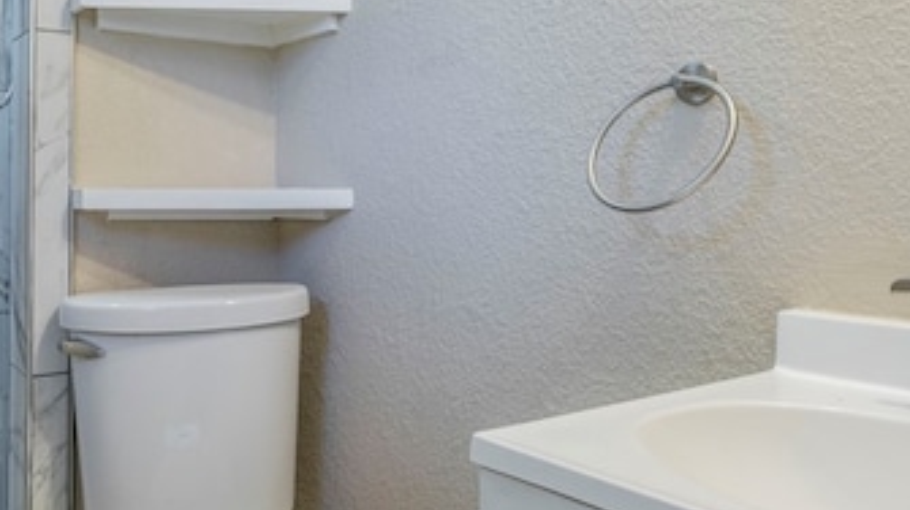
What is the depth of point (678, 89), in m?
0.958
